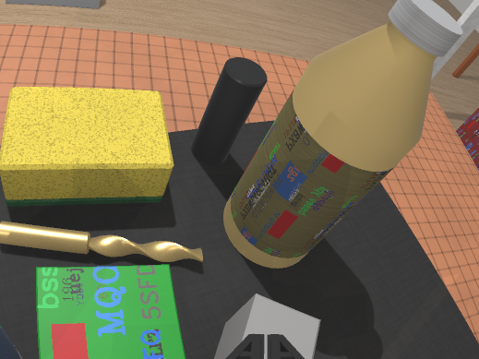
left or right of the jaws: the drill bit seen at (92, 244)
Return JSON. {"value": "left"}
What's the left-right, up-down, front-back correction to get the jaws on the bottle seen at (339, 134)? [inches] Return JSON. Count right and down and forward as positive. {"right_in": 1.2, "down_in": -2.8, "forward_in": 2.1}
Relative to my fingertips, how far to the side is the sponge seen at (84, 147)? [inches] Return JSON. Positive means right. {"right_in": -3.9}
Relative move from jaws to the cylinder seen at (228, 109)? [inches] Return JSON. Positive means right and down and forward. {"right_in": -0.9, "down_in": -3.4, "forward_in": 5.1}
